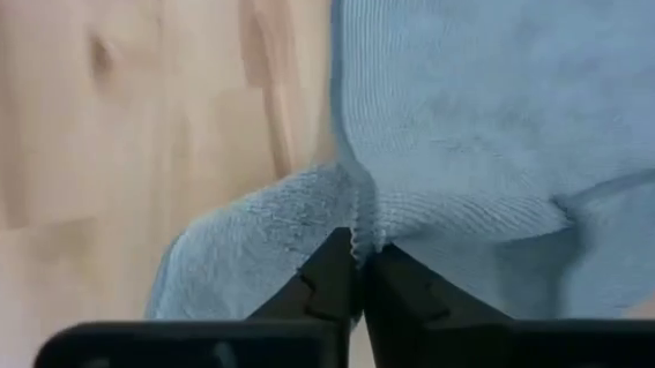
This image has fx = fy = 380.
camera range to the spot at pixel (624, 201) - 7 in
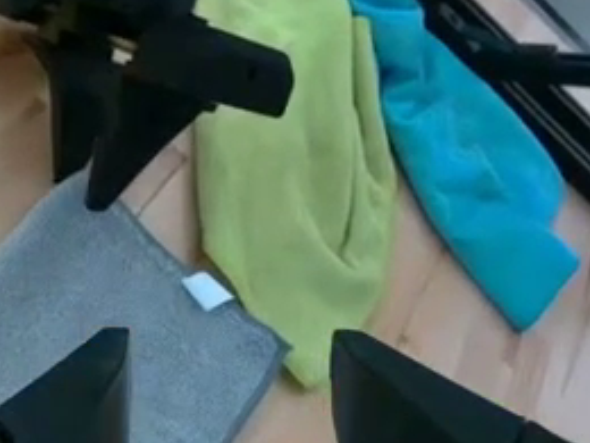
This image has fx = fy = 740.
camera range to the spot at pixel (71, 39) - 14 in
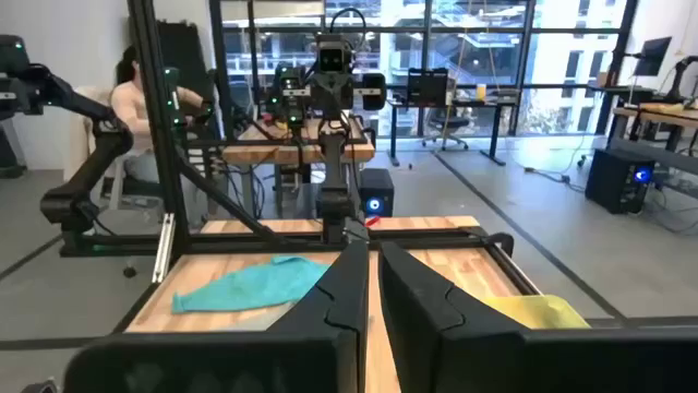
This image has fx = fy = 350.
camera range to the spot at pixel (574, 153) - 177 in
